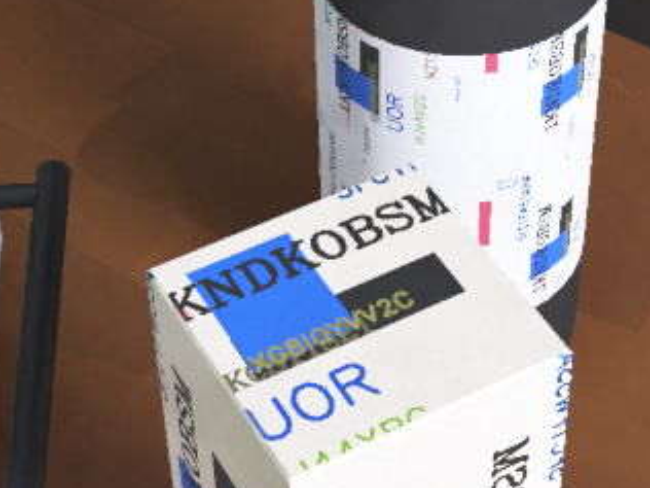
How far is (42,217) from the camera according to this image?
612 millimetres

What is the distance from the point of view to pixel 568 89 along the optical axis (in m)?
0.584

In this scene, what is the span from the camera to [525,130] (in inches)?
22.98

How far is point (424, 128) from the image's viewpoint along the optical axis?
580 millimetres

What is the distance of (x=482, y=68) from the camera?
1.842 ft

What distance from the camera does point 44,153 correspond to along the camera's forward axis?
0.760 metres

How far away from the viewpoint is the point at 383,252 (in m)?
0.447

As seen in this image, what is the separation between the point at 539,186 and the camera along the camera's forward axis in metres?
0.605
